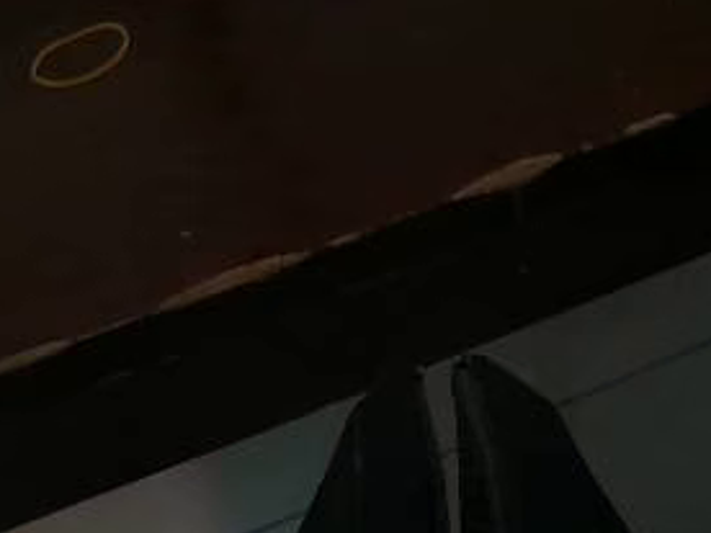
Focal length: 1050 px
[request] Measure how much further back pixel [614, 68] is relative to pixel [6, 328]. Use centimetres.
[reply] 4.2
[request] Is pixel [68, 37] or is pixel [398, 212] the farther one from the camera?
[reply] pixel [68, 37]
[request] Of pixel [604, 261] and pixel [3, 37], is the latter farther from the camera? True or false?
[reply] true
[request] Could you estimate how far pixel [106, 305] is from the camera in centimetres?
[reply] 27.1
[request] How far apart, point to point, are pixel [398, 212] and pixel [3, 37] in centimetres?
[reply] 23.4
